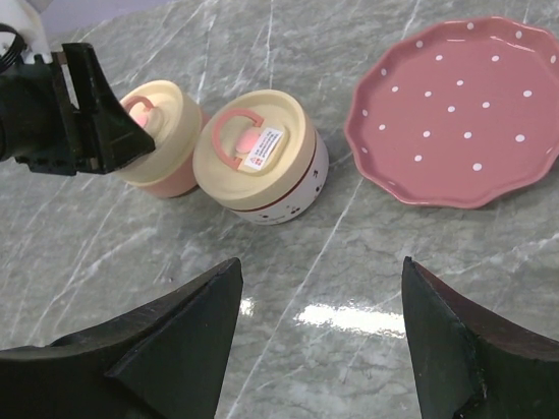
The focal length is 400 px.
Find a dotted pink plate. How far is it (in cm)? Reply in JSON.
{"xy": [464, 114], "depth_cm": 35.1}
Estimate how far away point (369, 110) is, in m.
0.391
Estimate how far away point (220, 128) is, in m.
0.386
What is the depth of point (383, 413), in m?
0.292
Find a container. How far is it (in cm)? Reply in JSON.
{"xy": [261, 155], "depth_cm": 34.5}
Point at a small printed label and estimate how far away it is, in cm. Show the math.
Position in the image: (270, 137)
Edges: (251, 167), (275, 129)
Apparent span = sqrt((275 - 251)**2 + (167 - 129)**2) = 45 px
Physical span ~ 4.0 cm
Distance = focal length * physical span / apparent span = 400 * 4.0 / 45 = 35.6 cm
